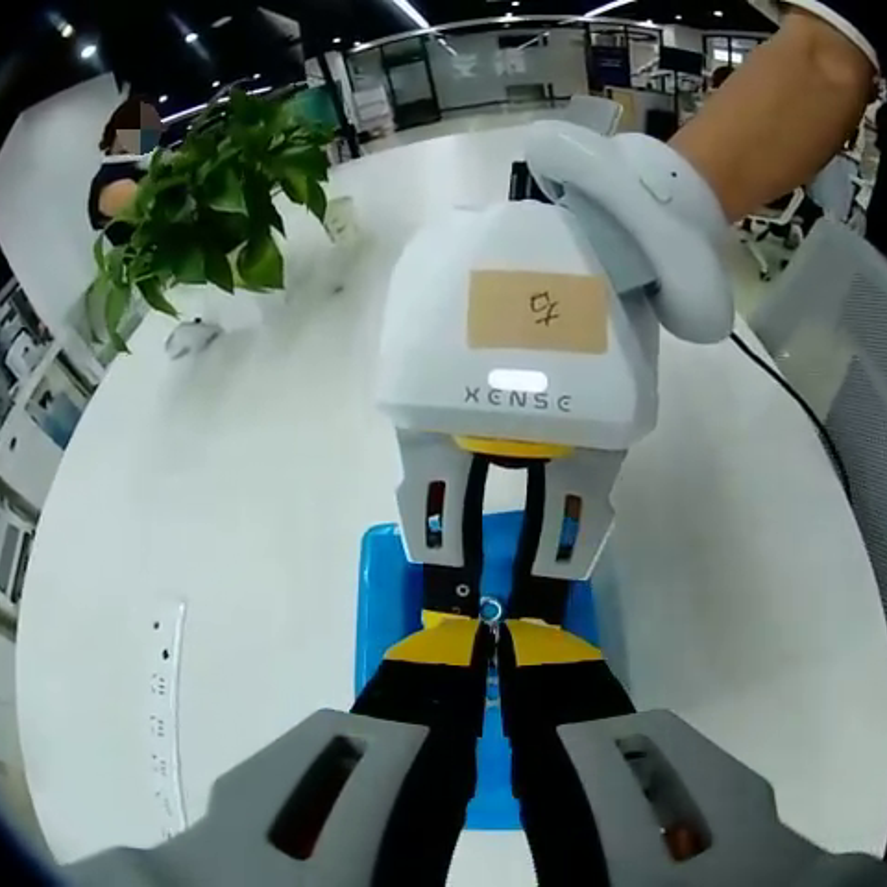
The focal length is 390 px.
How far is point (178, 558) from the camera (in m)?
0.271
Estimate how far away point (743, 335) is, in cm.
33.2
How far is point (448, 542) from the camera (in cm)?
14.6
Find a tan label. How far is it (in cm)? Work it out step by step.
Pixel: (522, 309)
Opposite edges: (470, 308), (607, 315)
Size in pixels = √((607 - 470)² + (315 - 308)²) = 137 px
Real size ≈ 2.5 cm
Distance from the camera = focal length × real size / size in pixels = 390 × 2.5 / 137 = 7.1 cm
